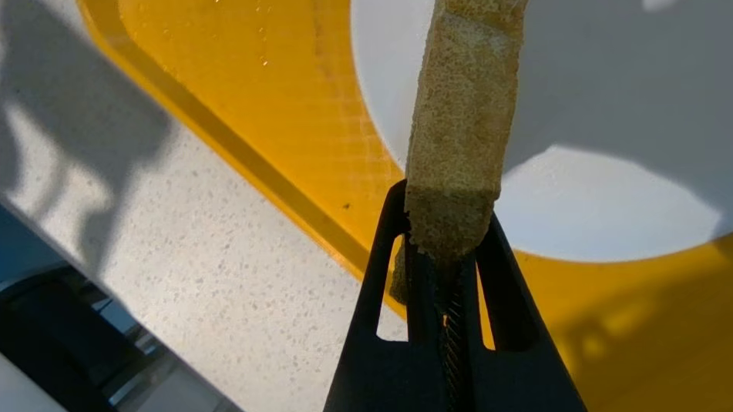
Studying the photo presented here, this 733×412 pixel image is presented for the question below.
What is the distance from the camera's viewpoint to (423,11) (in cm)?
20.4

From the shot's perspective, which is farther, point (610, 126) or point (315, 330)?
point (315, 330)

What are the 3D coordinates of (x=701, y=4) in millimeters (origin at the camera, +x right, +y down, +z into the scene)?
(105, -64, 154)

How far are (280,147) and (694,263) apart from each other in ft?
0.70

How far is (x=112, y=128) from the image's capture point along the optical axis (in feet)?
1.07

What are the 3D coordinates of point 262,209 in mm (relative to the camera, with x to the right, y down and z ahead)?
(-63, 2, 306)

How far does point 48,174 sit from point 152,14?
16.0 centimetres

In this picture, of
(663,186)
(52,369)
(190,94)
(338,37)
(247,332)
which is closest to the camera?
(663,186)

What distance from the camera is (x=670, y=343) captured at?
0.755 ft

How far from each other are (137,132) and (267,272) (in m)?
0.12

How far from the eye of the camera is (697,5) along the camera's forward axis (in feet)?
0.51

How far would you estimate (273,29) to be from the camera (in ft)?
0.85

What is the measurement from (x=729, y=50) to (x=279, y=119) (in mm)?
203

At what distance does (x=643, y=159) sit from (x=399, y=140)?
0.10 metres

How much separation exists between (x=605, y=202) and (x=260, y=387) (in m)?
0.28

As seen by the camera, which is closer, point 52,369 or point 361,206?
point 361,206

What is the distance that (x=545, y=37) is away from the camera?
0.577ft

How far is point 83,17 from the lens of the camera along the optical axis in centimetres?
28.1

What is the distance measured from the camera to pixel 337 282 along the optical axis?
30.5 cm

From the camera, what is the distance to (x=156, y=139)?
317 mm

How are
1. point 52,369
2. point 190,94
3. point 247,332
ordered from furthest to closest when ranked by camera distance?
point 52,369 > point 247,332 > point 190,94

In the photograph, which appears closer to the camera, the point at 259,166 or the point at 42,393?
the point at 259,166

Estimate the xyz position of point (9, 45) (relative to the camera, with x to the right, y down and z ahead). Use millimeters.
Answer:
(-231, -104, 333)
